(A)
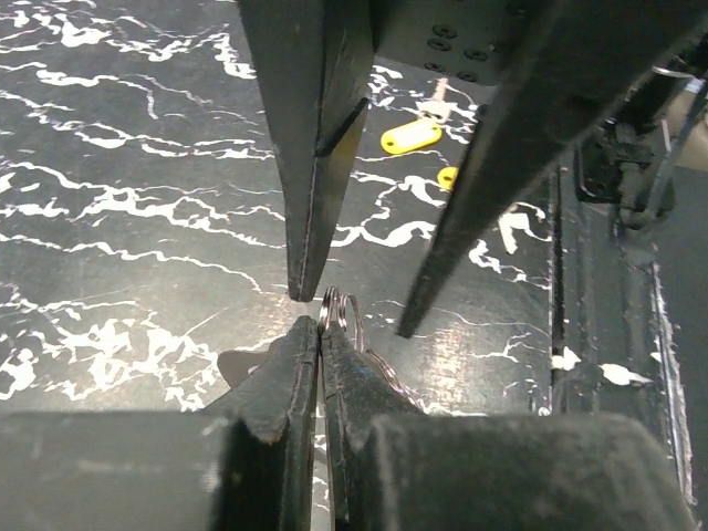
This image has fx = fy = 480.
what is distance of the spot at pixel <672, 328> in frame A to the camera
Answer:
Estimated at 32.2 cm.
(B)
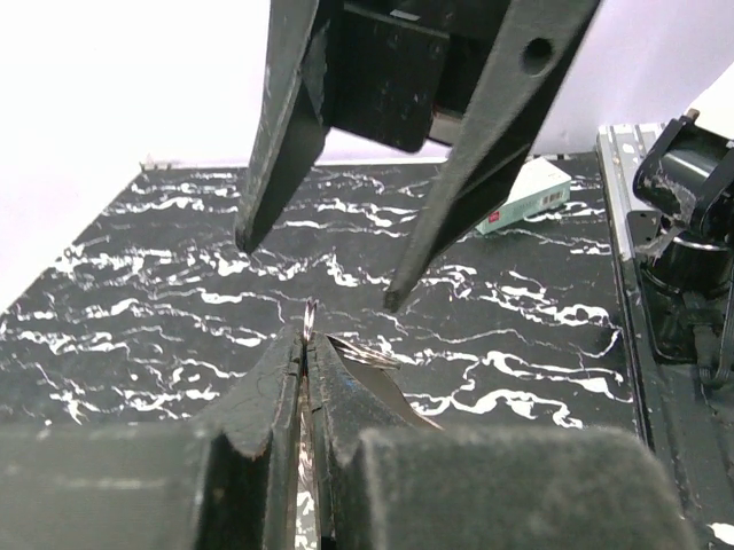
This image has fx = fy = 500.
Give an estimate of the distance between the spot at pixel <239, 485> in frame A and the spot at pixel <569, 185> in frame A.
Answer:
It's about 38.7 cm.
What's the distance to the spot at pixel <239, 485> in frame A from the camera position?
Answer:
Maybe 3.9 cm.
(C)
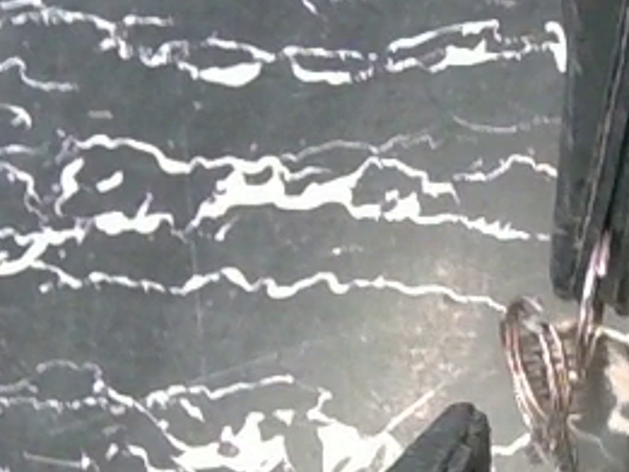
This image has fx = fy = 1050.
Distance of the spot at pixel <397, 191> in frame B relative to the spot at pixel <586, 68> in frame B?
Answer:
Approximately 27.9 cm.
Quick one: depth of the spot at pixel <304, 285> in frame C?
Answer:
I'd estimate 37.9 cm.
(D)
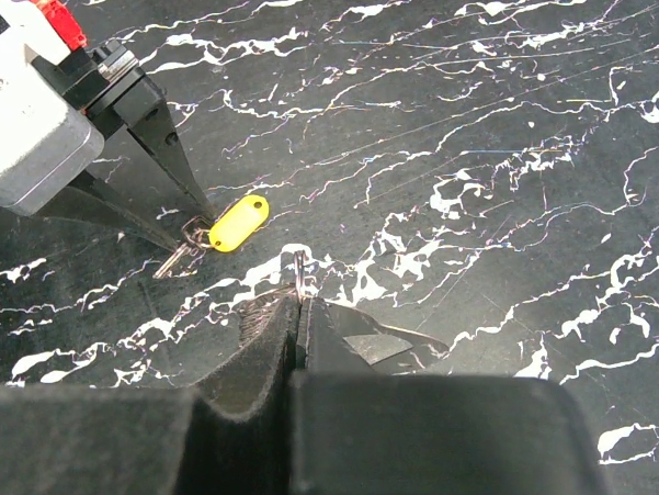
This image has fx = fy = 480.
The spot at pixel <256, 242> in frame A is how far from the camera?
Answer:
The depth is 32.7 cm.
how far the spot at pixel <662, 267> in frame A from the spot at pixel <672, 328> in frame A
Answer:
It comes to 4.5 cm.
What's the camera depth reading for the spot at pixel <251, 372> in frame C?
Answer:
The camera is 37.2 cm from the spot at pixel <251, 372> in frame C.
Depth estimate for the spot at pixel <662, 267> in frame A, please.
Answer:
34.2 cm, roughly.
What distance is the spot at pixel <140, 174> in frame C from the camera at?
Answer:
Maybe 44.1 cm.
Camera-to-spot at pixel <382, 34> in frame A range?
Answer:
13.5 cm.
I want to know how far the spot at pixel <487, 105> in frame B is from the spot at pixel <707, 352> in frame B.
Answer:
Looks like 37.0 cm.
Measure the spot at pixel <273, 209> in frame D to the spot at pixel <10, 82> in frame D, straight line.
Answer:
About 19.7 cm.
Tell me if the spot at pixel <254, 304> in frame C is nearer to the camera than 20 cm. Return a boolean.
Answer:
false
